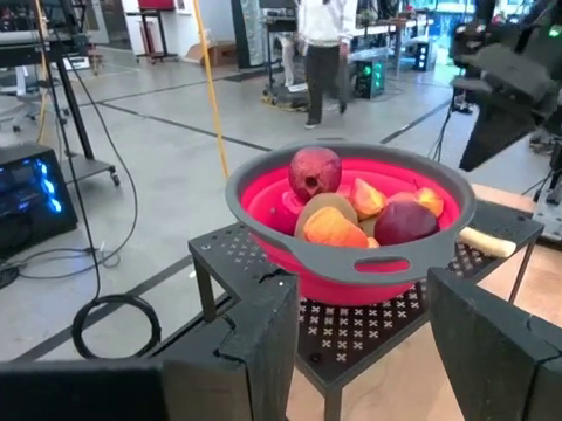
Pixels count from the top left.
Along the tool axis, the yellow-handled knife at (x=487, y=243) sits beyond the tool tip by 23.6 cm.
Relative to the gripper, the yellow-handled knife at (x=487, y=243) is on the right.
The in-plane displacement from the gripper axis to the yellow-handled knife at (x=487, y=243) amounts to 14.4 cm to the right and 9.6 cm down.
